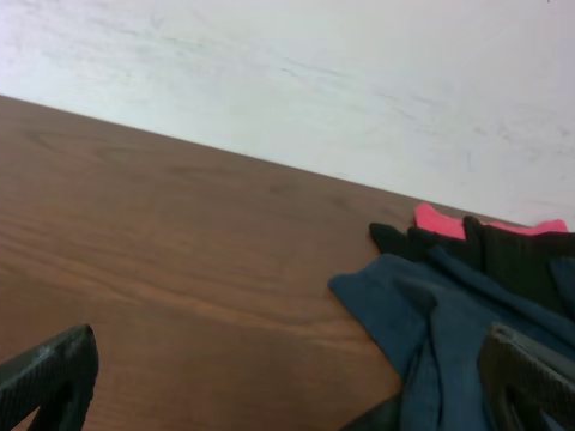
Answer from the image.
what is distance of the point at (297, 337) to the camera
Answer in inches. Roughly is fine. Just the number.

13

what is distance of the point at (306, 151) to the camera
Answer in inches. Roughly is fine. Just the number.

23

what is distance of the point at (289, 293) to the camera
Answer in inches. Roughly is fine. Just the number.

15

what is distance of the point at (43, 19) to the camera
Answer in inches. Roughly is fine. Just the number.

21

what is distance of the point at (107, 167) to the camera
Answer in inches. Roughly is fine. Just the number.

19

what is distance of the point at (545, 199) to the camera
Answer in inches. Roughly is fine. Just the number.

24

